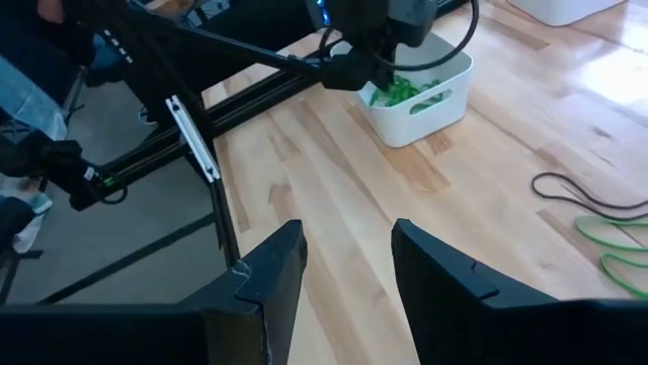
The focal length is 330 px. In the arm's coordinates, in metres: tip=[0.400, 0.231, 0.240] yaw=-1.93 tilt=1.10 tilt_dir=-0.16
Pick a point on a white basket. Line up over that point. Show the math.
White basket: pixel (401, 127)
Where the gripper would land: below the picture
Offset right in the picture ≈ 0.019 m
Offset up in the picture ≈ 0.271 m
Picture right, in the arm's axes = (cos(yaw), sin(yaw)) = (cos(-1.93), sin(-1.93)) = (-0.352, -0.936)
Picture up, in the arm's axes = (-sin(yaw), cos(yaw)) = (0.936, -0.352)
Move = offset right × picture right + offset up × picture up = 0.019 × (-0.352, -0.936) + 0.271 × (0.936, -0.352) = (0.247, -0.113) m
New position = tip + move = (0.400, 0.231) + (0.247, -0.113) = (0.647, 0.118) m
Distance to move = √(0.247² + (-0.113)²) = 0.272 m
Already lined up (within 0.02 m)? 0.272 ≥ 0.02, so no
